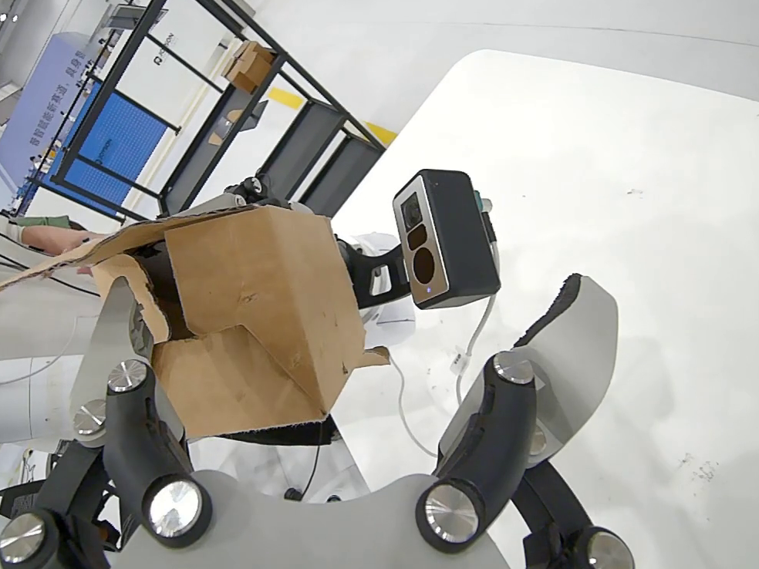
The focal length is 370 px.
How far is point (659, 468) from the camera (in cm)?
28.5
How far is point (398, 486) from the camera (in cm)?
6.2
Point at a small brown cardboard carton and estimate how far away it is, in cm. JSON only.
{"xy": [260, 343], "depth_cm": 13.4}
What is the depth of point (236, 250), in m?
0.132
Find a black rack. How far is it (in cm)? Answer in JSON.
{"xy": [355, 156], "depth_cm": 164.6}
